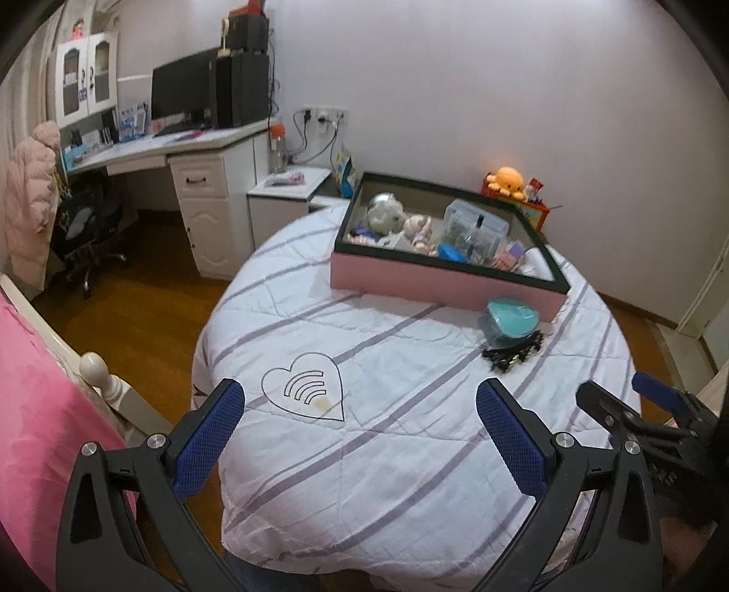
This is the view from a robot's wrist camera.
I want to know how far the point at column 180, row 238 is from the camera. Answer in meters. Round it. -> 1.61 meters
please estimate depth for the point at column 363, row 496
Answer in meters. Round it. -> 0.16 meters
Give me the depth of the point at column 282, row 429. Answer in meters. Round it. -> 0.19 meters
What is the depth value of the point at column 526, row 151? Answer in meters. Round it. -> 1.11 meters
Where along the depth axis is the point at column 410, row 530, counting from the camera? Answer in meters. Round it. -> 0.14 meters
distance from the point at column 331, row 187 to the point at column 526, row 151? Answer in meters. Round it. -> 1.03 meters
